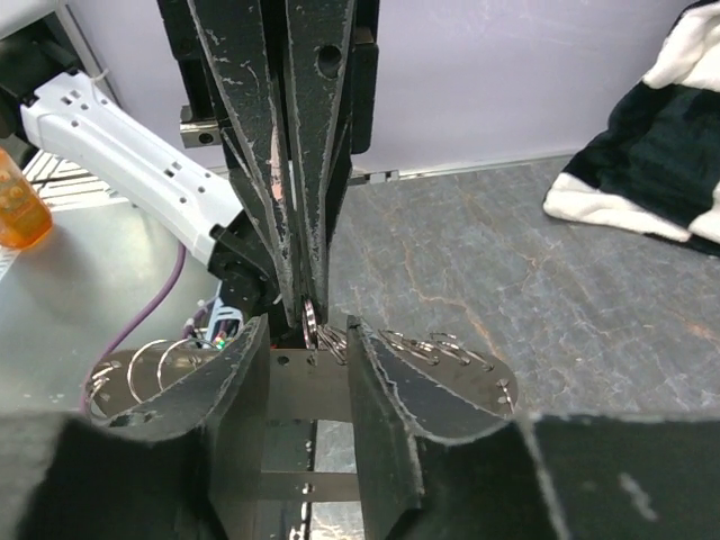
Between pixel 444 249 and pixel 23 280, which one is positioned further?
pixel 23 280

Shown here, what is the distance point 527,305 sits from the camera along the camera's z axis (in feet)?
1.601

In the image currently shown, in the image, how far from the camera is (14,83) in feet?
1.171

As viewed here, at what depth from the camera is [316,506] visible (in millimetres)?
381

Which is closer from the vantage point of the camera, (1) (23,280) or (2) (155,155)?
(2) (155,155)

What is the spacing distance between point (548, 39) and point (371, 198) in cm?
28.2

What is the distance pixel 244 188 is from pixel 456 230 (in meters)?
0.415

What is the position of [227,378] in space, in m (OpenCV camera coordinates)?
(-0.026, 0.021, 0.092)

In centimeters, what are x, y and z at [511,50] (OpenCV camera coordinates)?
(18.4, -27.1, 61.7)

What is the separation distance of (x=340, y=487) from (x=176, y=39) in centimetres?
18.1

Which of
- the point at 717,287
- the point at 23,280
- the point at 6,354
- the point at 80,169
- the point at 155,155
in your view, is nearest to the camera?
the point at 155,155

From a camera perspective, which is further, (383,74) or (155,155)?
(383,74)

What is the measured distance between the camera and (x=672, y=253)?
1.663 feet

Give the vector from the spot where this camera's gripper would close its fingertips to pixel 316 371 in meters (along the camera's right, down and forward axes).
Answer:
(0.002, 0.016, 0.010)

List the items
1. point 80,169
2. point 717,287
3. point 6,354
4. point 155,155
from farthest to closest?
point 80,169
point 6,354
point 717,287
point 155,155

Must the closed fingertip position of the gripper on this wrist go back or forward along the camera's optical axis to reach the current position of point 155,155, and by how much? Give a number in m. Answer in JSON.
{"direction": "forward", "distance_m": 0.245}

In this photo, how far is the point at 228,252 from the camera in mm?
383

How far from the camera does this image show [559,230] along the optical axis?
55.0cm

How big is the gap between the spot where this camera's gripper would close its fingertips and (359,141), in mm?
90

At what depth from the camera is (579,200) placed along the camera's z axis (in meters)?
0.547

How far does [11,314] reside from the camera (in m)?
0.574

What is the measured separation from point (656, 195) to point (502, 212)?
149 mm

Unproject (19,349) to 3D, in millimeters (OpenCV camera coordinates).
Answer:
(-401, 94, 533)

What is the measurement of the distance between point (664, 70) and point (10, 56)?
1.944 feet

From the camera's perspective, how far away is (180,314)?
1.766 feet

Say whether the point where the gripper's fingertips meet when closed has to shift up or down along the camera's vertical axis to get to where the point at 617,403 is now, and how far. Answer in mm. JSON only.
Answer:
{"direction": "down", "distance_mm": 90}

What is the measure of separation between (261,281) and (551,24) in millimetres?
473
